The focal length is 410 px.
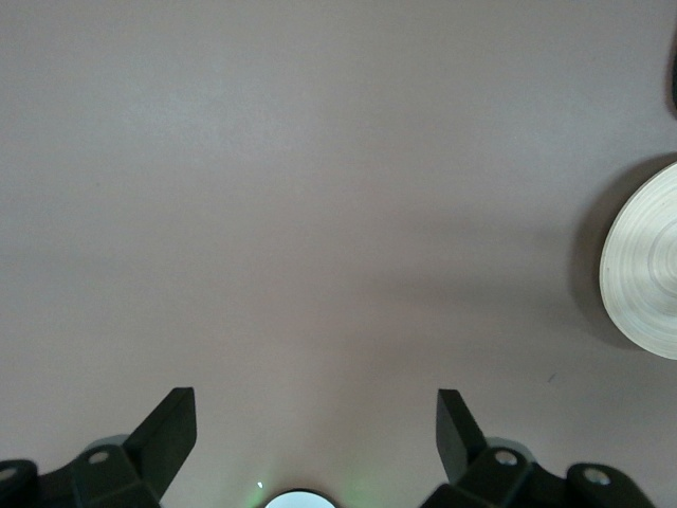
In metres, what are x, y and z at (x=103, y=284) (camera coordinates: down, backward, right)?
(0.039, -0.625, -0.366)

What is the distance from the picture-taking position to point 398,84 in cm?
55.6

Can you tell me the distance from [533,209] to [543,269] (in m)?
0.093

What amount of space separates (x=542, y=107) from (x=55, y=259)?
0.743 m

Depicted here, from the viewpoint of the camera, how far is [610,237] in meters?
0.571

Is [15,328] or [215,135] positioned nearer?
[215,135]

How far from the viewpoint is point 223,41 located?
546 millimetres

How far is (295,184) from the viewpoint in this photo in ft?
1.925

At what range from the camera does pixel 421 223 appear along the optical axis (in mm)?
598

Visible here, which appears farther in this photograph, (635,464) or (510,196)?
(635,464)

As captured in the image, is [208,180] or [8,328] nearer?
[208,180]

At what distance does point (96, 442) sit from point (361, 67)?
734mm

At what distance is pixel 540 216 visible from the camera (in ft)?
1.951

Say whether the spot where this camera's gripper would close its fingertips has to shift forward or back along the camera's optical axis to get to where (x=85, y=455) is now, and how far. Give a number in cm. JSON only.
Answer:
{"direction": "back", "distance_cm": 5.8}

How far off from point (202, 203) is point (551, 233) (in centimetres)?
51.3

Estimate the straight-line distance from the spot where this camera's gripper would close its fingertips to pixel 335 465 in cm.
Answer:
60.1

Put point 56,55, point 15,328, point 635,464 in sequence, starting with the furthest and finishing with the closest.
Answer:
point 635,464
point 15,328
point 56,55

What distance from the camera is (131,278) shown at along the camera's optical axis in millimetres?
622

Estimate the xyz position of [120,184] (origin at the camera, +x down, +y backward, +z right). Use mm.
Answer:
(-107, -590, -321)

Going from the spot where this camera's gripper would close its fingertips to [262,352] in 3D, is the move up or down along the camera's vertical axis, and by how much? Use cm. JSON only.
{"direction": "down", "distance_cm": 8.7}

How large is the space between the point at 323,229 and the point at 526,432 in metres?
0.475

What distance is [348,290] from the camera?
62.2 cm

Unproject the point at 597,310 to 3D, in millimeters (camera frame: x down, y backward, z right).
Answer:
(80, -626, 393)

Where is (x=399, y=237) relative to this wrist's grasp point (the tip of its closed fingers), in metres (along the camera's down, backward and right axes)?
(-0.093, -0.439, 0.095)

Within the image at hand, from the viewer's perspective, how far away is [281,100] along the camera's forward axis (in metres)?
0.562

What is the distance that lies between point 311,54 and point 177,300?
0.407m

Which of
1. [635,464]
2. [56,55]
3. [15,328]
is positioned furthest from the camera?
[635,464]
